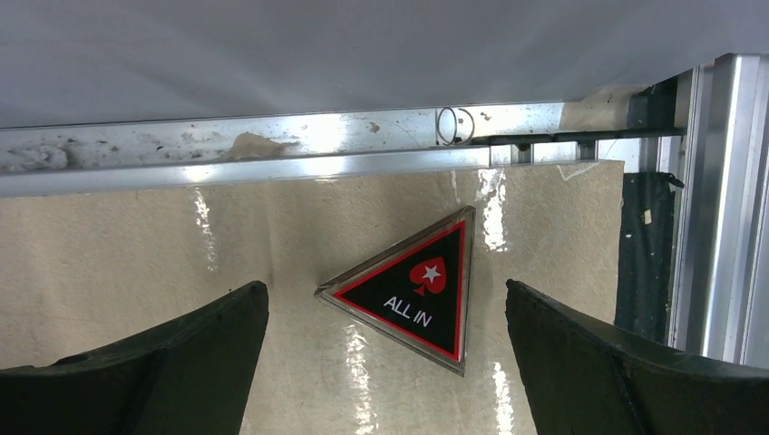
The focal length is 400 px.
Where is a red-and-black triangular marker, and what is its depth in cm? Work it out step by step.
Pixel: (402, 292)
Opposite edges: (328, 281), (467, 291)
Size in pixels = √((467 − 328)² + (291 − 281)²) = 139 px
Physical size ≈ 5.6 cm
Depth = focal length × physical size / size in pixels = 400 × 5.6 / 139 = 16.1 cm
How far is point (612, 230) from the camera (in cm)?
16.4
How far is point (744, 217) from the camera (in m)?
0.162
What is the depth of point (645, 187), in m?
0.179
